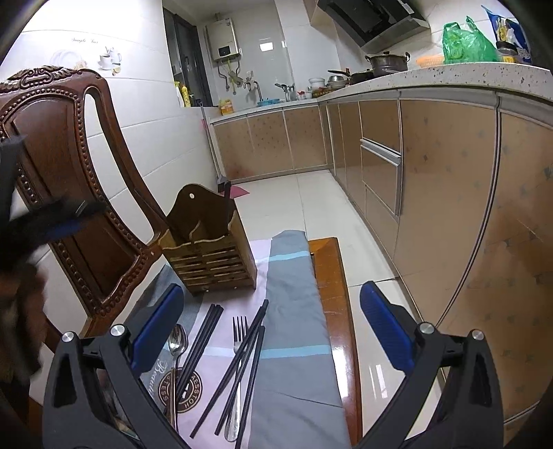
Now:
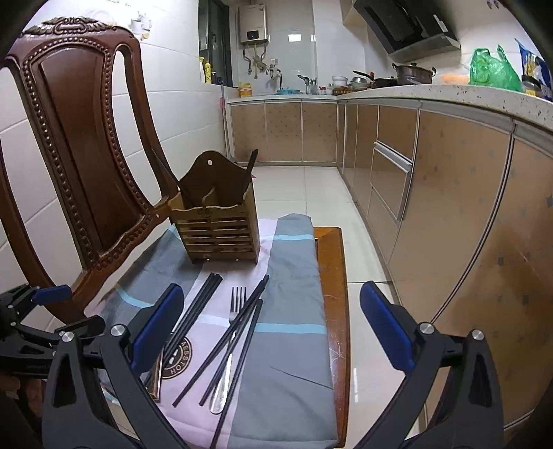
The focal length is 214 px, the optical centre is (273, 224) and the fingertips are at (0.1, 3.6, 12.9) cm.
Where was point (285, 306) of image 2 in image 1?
[287, 329]
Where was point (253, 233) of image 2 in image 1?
[245, 260]
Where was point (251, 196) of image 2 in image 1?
[238, 223]
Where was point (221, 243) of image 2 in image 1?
[216, 274]
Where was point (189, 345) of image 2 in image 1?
[199, 379]
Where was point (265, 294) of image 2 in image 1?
[267, 320]
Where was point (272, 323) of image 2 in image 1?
[276, 348]
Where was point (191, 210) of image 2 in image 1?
[180, 247]
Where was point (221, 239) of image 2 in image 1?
[215, 270]
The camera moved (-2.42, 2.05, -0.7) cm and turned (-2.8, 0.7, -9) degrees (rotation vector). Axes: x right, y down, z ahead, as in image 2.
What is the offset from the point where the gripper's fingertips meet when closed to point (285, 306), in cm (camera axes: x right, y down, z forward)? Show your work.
In image 1: (287, 329)
Lens distortion: too large to triangulate
Estimated depth ~ 30.1 cm
Right of the camera ~ 1.7 cm
Down from the camera ~ 12.2 cm
Offset = (right, down, depth) - fingertips = (1.7, 12.2, 30.1) - (0.1, 3.6, 12.9) = (1.6, 8.6, 17.2) cm
Would closing now pinch that exact spot? no
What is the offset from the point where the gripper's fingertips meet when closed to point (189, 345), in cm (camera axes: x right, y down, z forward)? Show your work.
In image 1: (199, 379)
Lens distortion: too large to triangulate
Estimated depth ~ 25.0 cm
Right of the camera ~ -12.0 cm
Down from the camera ~ 17.2 cm
Offset = (right, down, depth) - fingertips = (-12.0, 17.2, 25.0) - (0.1, 3.6, 12.9) = (-12.1, 13.6, 12.1) cm
Would closing now pinch that exact spot? no
